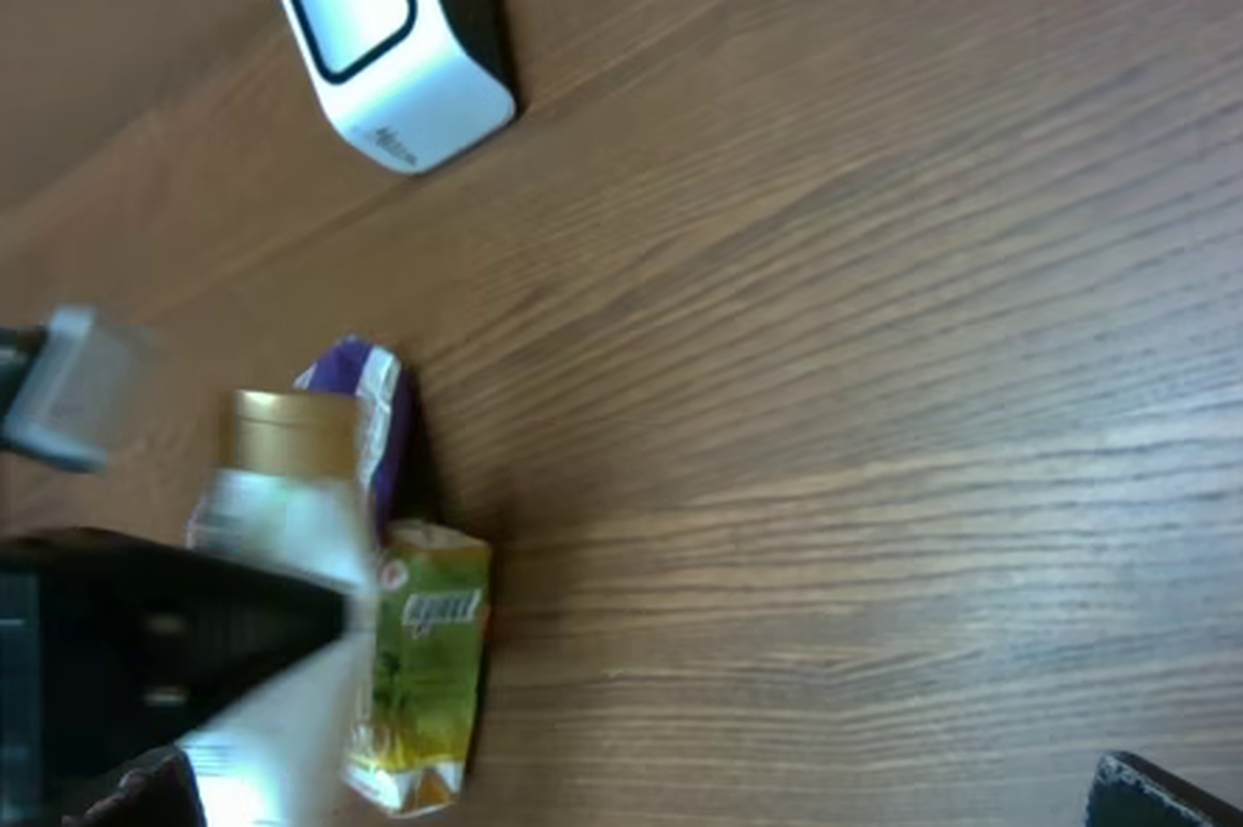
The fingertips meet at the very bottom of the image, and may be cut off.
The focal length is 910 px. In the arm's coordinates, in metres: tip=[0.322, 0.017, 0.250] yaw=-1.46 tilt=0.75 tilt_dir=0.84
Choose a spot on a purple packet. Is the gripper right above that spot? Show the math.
Purple packet: at (354, 371)
Where the gripper would land: (1038, 632)
Gap right in the image ≈ -0.314 m
Gap up in the image ≈ 0.122 m
Image right, in the arm's axes = (cos(yaw), sin(yaw)) = (cos(-1.46), sin(-1.46)) = (0.111, -0.994)
Image up, in the arm's axes = (-sin(yaw), cos(yaw)) = (0.994, 0.111)
Move = gap right × image right + gap up × image up = -0.314 × (0.111, -0.994) + 0.122 × (0.994, 0.111) = (0.086, 0.326) m
Target = tip + move = (0.322, 0.017) + (0.086, 0.326) = (0.408, 0.343) m
Length of the move = √(0.086² + 0.326²) = 0.337 m
Lined up (within 0.02 m)? 0.337 ≥ 0.02, so no
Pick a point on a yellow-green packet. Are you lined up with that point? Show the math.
Yellow-green packet: at (416, 719)
Where the gripper would land: (1038, 632)
Gap right in the image ≈ -0.267 m
Gap up in the image ≈ -0.049 m
Image right, in the arm's axes = (cos(yaw), sin(yaw)) = (cos(-1.46), sin(-1.46)) = (0.111, -0.994)
Image up, in the arm's axes = (-sin(yaw), cos(yaw)) = (0.994, 0.111)
Move = gap right × image right + gap up × image up = -0.267 × (0.111, -0.994) + (-0.049) × (0.994, 0.111) = (-0.078, 0.260) m
Target = tip + move = (0.322, 0.017) + (-0.078, 0.260) = (0.244, 0.277) m
Length of the move = √((-0.078)² + 0.260²) = 0.271 m
Lined up (within 0.02 m)? 0.271 ≥ 0.02, so no
